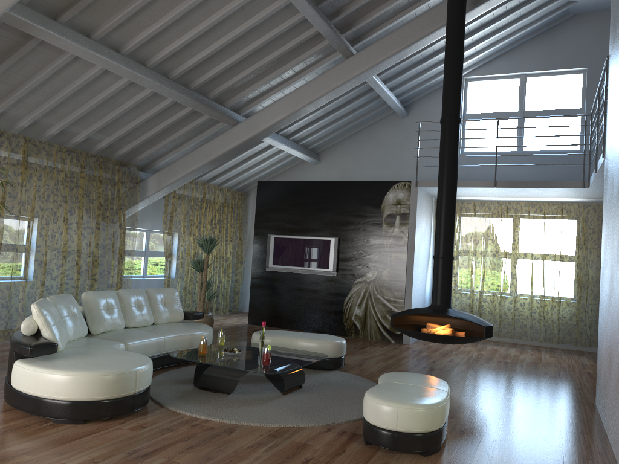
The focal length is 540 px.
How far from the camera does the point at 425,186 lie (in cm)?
851

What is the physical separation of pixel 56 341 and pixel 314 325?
208 inches

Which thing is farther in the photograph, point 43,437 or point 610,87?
point 610,87

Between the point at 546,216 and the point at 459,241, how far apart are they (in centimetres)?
240

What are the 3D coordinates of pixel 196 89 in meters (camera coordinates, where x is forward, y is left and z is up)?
(7.35, 1.54, 1.96)

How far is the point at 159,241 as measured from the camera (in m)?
10.6

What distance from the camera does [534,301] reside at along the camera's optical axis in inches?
546

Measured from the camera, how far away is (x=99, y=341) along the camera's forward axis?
5.00 meters

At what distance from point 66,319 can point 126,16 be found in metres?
3.09

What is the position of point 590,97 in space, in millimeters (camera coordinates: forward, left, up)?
(9161, -4798, 2298)

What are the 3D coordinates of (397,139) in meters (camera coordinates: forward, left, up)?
(10.49, -1.72, 1.80)

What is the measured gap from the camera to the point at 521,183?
7.93 metres

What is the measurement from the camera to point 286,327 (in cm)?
934

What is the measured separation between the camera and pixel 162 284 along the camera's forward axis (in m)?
10.5

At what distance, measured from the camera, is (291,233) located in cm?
942

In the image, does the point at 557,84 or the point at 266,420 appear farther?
the point at 557,84

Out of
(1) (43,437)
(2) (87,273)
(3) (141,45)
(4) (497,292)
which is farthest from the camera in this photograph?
(4) (497,292)

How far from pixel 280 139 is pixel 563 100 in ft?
16.5

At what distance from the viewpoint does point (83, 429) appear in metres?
3.70

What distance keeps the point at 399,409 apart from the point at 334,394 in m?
1.51

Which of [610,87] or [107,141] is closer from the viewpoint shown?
[610,87]

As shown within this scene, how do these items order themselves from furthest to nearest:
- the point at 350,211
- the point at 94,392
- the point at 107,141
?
1. the point at 350,211
2. the point at 107,141
3. the point at 94,392

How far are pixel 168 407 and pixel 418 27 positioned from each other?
18.3ft
